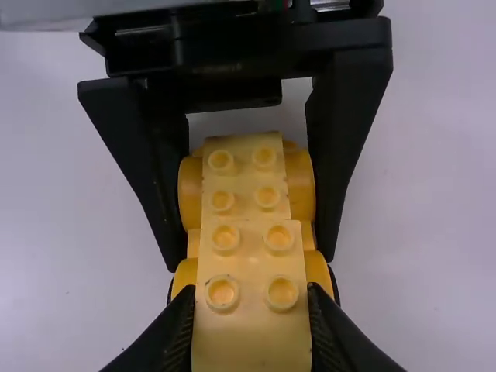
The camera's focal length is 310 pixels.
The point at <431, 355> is 0 mm above the table.
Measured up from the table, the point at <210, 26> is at 79 mm.
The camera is 138 mm above the table.
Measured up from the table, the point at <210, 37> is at 77 mm.
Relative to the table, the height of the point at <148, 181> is 46 mm.
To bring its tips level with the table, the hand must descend 38 mm.
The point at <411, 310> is 0 mm above the table.
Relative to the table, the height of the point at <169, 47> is 74 mm.
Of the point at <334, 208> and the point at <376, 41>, the point at <376, 41> is higher.
